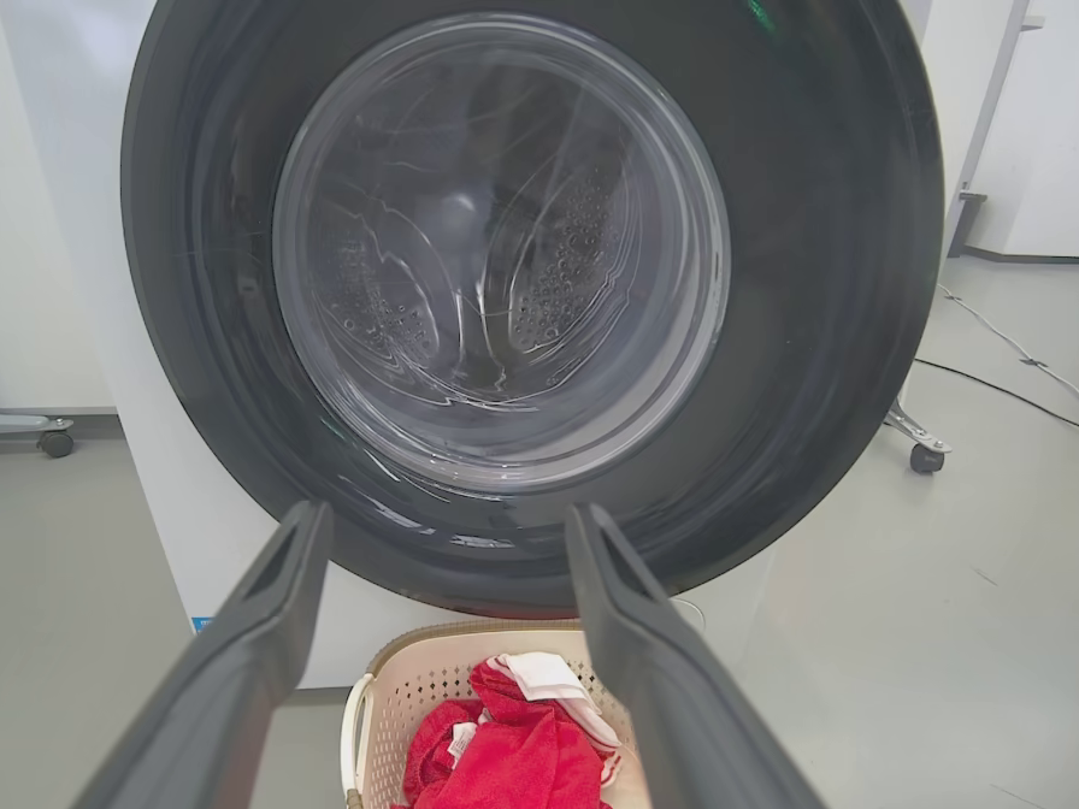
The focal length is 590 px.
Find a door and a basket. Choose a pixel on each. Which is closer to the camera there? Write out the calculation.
Door: pixel (831, 241), depth ≈ 30.1 cm
Basket: pixel (411, 688), depth ≈ 53.2 cm
Compare the depths: 30.1 < 53.2
Closer to the camera: door
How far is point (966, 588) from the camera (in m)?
0.77
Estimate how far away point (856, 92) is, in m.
0.26
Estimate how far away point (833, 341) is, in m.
0.32
